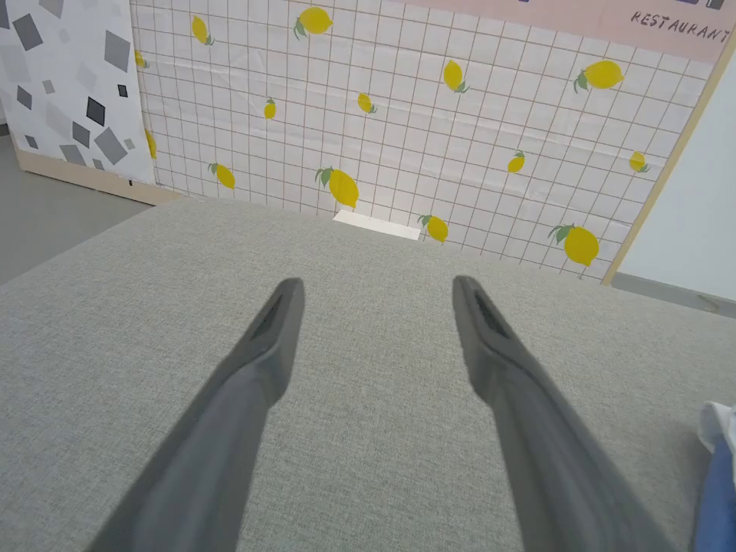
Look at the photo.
Input: Need to know if the spot at (359, 289) is further from the camera than the spot at (462, 239).
(A) No
(B) Yes
Output: (A) No
Input: Need to know if the spot at (69, 278) is further from the camera than the spot at (346, 56).
(A) Yes
(B) No
Output: (B) No
Input: Need to know if the spot at (421, 30) is further from the camera than the spot at (654, 342).
(A) Yes
(B) No
Output: (A) Yes
Input: Work out how far the spot at (524, 76) is from the camera's viewpoint.
(A) 38 cm
(B) 10 cm
(C) 75 cm
(D) 20 cm
Output: (C) 75 cm
Input: Between the spot at (654, 342) and the spot at (421, 30), what's the distance?
(A) 71 cm
(B) 121 cm
Output: (A) 71 cm
Input: how far the spot at (69, 278) from the spot at (462, 239)
(A) 55 cm
(B) 82 cm
(C) 186 cm
(D) 124 cm
Output: (B) 82 cm
